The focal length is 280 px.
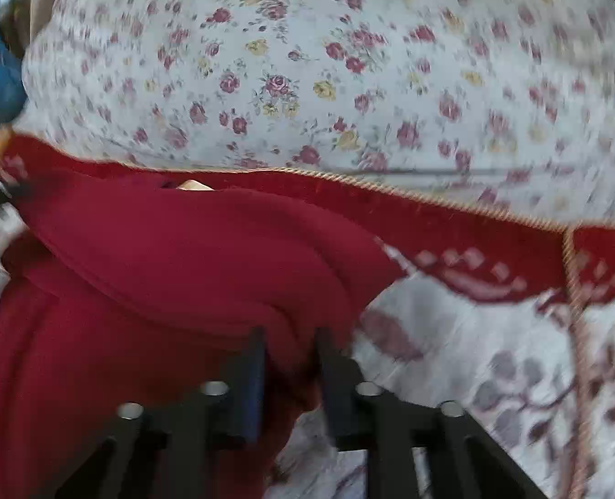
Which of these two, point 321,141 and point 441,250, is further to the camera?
point 321,141

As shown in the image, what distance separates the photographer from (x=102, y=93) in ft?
1.093

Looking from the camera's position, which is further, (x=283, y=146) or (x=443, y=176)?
(x=283, y=146)

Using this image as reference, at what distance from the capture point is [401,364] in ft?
0.537

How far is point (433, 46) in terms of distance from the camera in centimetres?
24.2

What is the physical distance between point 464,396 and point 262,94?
1.152 feet

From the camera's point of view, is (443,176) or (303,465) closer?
(303,465)

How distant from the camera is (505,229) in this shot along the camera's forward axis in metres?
0.266

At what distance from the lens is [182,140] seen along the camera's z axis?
337 mm

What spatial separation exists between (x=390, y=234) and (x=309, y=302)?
0.153 m

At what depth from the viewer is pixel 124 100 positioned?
32.9cm

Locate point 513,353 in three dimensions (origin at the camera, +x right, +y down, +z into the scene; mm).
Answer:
(165, 78, 165)

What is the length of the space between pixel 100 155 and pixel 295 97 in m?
0.369

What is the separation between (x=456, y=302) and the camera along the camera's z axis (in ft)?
0.656

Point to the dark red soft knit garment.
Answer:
(165, 258)

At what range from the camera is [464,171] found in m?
0.271

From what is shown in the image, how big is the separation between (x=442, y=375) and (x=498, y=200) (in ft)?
0.758

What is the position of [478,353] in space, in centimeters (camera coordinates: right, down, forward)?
(12.7, 7.4, 16.8)
